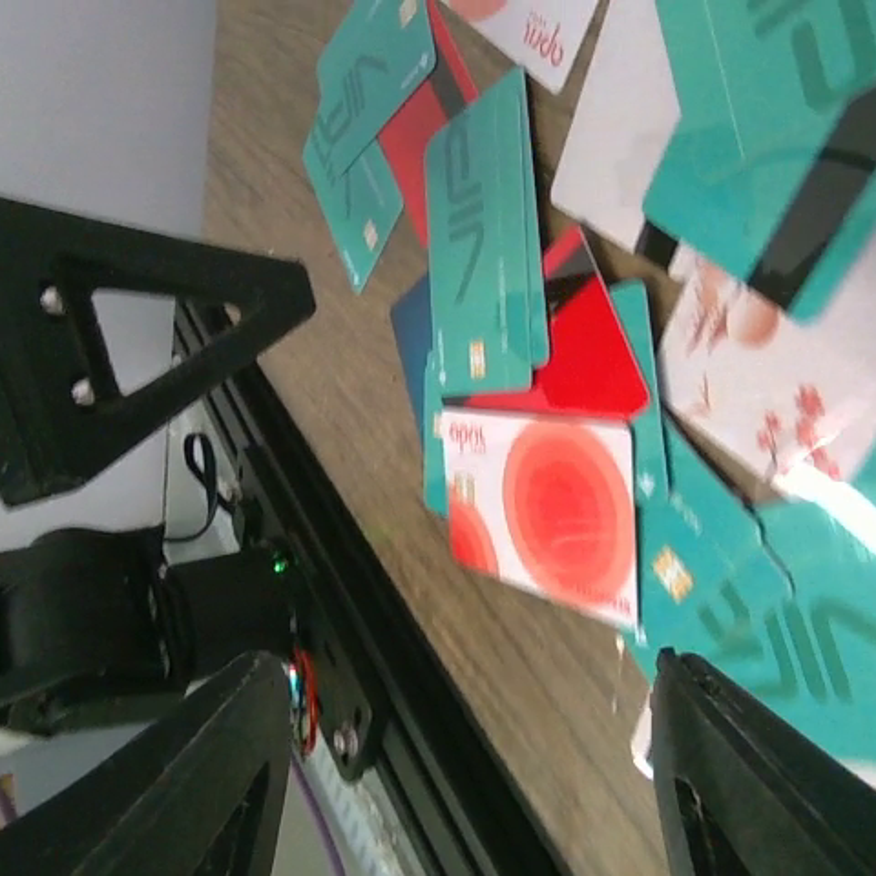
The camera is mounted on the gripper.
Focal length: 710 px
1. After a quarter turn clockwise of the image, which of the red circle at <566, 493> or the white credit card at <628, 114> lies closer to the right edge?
the white credit card
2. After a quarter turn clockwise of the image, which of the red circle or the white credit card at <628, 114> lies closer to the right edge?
the white credit card
